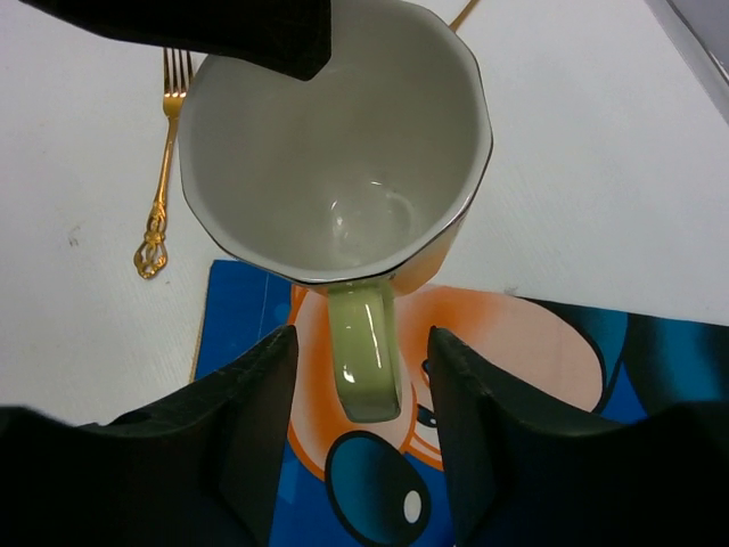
> How much distance separates the camera from the spot at (343, 287)?
11 cm
> So how far away from us is the spot at (198, 351) in this picture?
34 cm
> For the log: distance between the spot at (127, 358) and the spot at (181, 212)?
12 cm
> In this picture, how far from the camera is the spot at (127, 358)?
34 cm
> The spot at (80, 226) is how far from the spot at (39, 356)?
11 cm
> What is the true 3D distance from the spot at (198, 351) to the spot at (273, 222)?
24 cm
